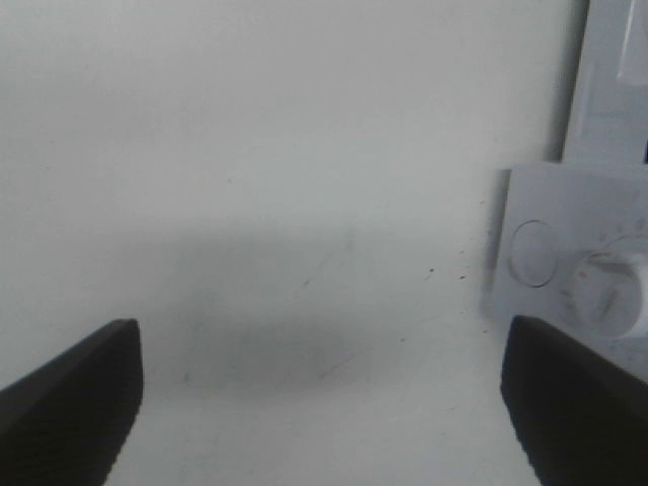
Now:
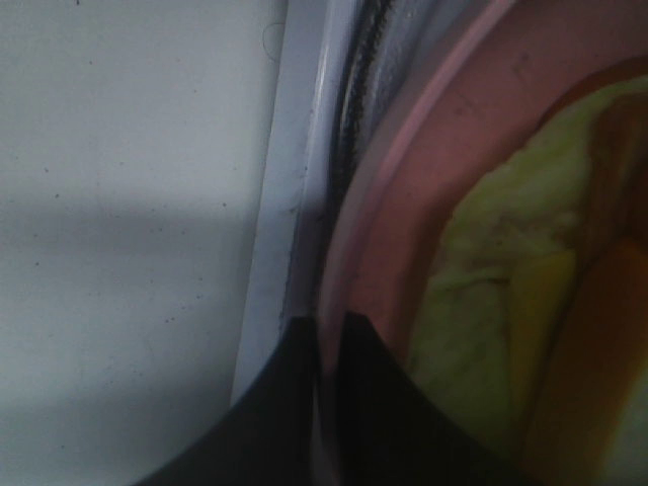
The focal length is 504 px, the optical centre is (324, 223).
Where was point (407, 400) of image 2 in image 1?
on the gripper
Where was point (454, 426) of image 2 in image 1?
on the gripper
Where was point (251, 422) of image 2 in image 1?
on the gripper
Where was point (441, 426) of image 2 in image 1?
on the gripper
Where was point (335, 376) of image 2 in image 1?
on the gripper
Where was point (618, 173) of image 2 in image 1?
out of view
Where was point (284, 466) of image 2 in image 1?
on the gripper
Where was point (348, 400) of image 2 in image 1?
on the gripper
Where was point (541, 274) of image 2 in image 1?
out of view
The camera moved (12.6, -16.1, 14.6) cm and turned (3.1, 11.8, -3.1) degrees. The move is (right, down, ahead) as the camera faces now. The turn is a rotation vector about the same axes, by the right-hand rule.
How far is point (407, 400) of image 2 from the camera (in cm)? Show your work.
Match in image 1: it moves with the camera, so can't triangulate
Estimated depth ≈ 8.1 cm
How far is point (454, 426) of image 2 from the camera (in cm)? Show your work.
Match in image 1: it moves with the camera, so can't triangulate
Estimated depth ≈ 7.4 cm
